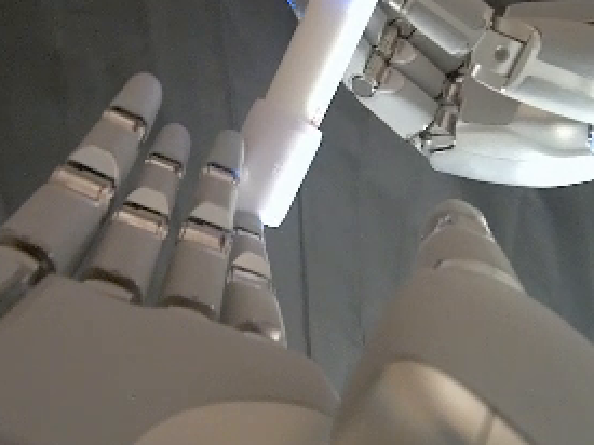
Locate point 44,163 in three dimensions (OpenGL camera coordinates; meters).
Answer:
(-0.297, 0.064, -0.531)

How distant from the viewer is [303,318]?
735 millimetres

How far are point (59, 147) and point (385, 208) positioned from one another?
46.2 cm

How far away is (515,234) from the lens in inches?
33.52

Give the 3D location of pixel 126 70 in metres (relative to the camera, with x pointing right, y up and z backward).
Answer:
(-0.202, 0.166, -0.536)

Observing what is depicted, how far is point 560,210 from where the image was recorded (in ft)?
2.892

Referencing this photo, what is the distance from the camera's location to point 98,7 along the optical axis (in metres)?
0.505

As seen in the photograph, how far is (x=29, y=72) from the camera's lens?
1.629ft

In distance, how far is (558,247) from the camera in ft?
2.954

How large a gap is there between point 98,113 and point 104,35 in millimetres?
83

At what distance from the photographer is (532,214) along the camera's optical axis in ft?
2.814

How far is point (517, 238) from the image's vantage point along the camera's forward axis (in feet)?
2.808

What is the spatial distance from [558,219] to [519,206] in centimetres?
9.6

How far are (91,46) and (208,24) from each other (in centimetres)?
13.8

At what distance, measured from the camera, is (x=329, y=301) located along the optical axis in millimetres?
746

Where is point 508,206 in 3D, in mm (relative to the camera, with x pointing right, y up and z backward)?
(342, 28, -830)
